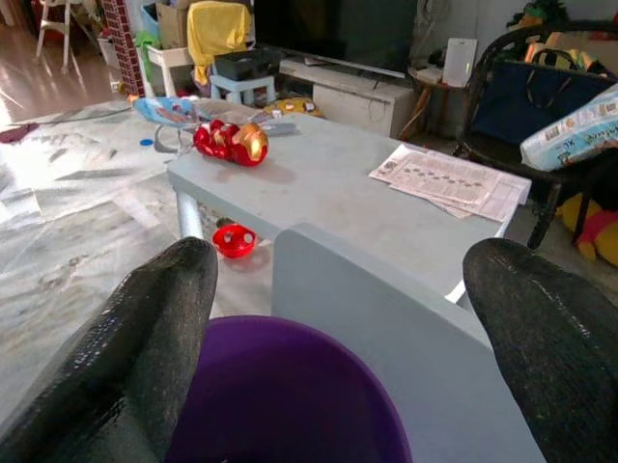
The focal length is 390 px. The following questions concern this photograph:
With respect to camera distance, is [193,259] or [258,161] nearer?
[193,259]

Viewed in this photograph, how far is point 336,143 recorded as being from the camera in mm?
1038

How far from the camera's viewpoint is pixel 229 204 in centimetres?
80.8

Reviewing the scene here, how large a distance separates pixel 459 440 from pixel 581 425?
0.341 meters

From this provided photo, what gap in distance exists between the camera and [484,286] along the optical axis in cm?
9.3

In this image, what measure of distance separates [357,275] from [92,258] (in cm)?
123.0

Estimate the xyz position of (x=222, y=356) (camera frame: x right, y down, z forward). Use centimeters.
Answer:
(-8.8, 13.1, 40.0)

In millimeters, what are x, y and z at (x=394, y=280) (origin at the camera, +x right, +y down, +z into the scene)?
(80, 49, 368)

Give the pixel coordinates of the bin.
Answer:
(280, 395)

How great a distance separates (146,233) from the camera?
1444 mm

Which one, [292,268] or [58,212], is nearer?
[292,268]

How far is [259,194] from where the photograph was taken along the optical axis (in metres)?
0.829

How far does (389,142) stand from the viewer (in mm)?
1051

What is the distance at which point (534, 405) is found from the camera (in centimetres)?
7.5

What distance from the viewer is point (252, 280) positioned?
4.156 feet

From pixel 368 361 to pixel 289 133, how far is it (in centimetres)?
79.0

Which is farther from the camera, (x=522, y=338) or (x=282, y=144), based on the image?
(x=282, y=144)

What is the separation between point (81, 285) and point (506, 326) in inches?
54.45
